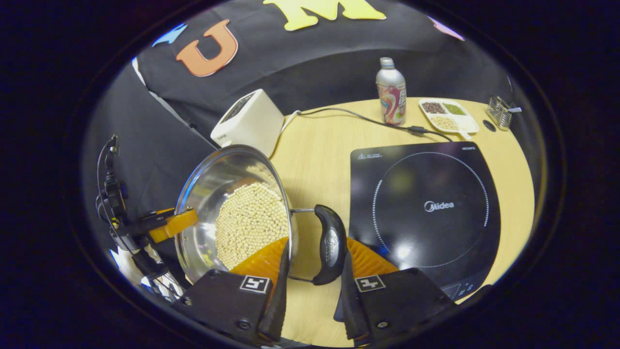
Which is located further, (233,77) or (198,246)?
(233,77)

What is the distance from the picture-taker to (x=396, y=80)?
22.1cm

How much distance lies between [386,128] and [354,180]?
0.673ft

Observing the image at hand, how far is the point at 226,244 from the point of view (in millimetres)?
219

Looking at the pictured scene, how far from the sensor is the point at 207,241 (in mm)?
228

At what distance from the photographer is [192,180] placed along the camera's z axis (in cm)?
23.2

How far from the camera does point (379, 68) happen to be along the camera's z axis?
0.373 metres

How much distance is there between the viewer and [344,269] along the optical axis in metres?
0.087

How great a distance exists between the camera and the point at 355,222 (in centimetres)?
22.9

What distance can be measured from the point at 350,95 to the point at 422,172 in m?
0.460

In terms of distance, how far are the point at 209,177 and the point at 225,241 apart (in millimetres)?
135

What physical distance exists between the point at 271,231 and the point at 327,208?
110 mm

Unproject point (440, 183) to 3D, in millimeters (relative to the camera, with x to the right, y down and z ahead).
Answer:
(205, 12, 183)

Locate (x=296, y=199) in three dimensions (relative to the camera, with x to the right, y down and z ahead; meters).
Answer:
(-0.031, 0.055, 0.341)

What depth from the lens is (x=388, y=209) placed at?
215 millimetres

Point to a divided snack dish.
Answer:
(448, 115)

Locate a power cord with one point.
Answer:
[418, 131]

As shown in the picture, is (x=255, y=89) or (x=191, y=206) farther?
(x=255, y=89)

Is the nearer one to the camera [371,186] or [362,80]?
[371,186]

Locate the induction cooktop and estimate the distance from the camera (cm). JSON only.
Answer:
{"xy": [426, 208], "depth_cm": 18.1}
